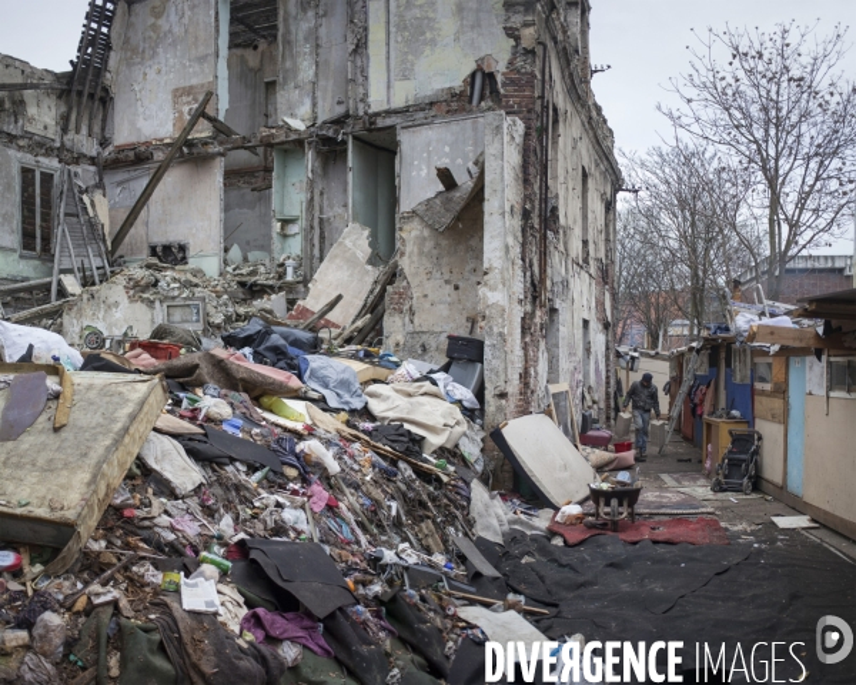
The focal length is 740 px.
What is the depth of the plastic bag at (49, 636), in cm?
320.9
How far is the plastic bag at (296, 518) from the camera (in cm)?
498.2
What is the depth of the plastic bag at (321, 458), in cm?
600.4
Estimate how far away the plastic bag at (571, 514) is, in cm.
848.4
